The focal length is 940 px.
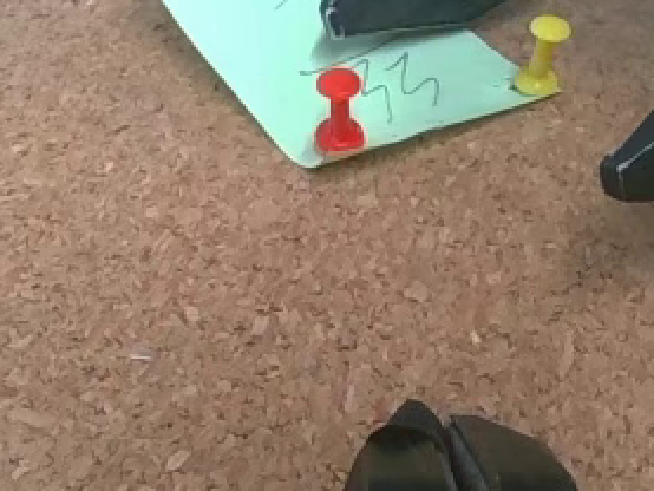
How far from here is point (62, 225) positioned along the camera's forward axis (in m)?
0.14

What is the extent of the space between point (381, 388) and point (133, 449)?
3.1 cm

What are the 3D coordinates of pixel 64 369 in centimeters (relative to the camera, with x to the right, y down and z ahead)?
(-3.3, 1.6, 12.0)

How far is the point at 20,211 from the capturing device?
14.6cm

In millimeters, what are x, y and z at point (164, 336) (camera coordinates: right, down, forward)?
(-21, 12, 125)

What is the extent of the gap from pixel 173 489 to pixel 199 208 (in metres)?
0.05

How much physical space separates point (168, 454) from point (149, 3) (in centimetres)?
11.7

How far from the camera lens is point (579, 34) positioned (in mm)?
186

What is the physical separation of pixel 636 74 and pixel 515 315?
2.77 inches

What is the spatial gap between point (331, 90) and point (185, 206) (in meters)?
0.03

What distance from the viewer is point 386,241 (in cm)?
13.9

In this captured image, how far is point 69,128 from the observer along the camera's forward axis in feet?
0.54

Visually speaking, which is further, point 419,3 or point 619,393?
point 419,3

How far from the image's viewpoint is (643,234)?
0.14m

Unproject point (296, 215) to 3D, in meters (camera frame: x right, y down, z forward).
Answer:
(-0.004, -0.004, 0.144)

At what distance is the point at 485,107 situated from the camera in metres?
0.17

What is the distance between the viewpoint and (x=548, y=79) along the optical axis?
169 mm

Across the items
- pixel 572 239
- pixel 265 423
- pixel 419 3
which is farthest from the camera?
pixel 419 3

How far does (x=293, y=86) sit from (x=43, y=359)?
0.238 feet

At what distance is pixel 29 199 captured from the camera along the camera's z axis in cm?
14.8

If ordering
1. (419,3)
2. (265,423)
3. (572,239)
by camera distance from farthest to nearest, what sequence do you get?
1. (419,3)
2. (572,239)
3. (265,423)

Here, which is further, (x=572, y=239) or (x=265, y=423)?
(x=572, y=239)
